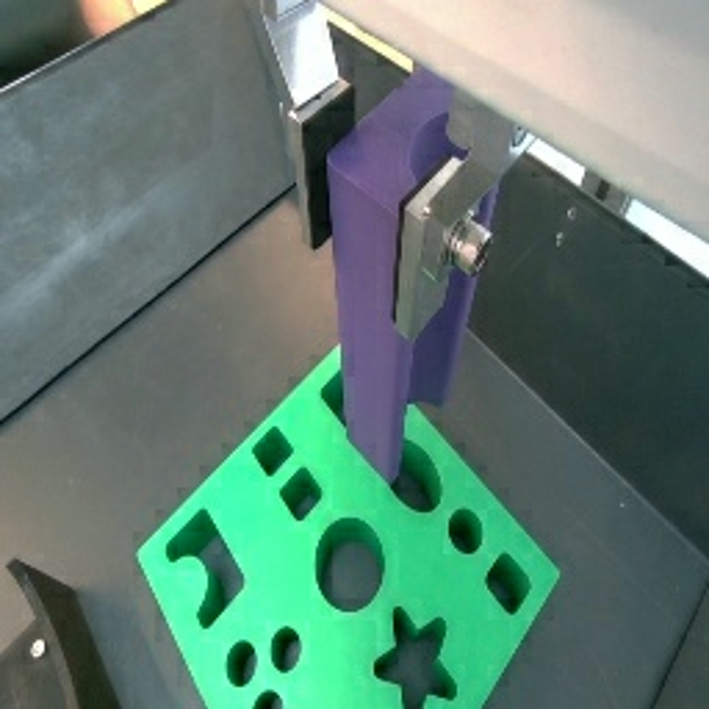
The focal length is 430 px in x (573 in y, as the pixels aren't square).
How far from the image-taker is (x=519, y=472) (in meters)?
0.40

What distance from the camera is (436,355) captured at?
0.721ft

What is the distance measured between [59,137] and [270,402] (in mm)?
304

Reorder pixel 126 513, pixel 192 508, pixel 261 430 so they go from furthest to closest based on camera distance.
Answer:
pixel 126 513 > pixel 261 430 > pixel 192 508

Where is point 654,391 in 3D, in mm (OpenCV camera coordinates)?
(250, 23, 346)

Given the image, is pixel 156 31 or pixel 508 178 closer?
pixel 508 178

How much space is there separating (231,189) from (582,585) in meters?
0.49

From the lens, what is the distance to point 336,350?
0.41 metres

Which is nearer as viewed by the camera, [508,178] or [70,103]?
[508,178]

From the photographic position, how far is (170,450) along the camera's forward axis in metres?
0.42

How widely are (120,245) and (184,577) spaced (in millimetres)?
299

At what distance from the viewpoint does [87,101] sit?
458 mm

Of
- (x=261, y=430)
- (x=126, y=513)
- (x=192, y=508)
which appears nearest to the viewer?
(x=192, y=508)

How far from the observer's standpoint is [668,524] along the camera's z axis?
1.227 ft

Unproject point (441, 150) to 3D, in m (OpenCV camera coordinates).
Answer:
(0.033, -0.053, 0.149)

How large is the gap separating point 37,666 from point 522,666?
387mm

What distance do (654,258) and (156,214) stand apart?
489mm

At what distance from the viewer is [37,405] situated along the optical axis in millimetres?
451

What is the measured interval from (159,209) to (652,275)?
489mm

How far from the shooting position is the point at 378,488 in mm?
348

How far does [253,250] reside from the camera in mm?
531

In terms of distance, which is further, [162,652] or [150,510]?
[150,510]

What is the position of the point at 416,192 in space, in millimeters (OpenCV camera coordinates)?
(18, -32, 114)
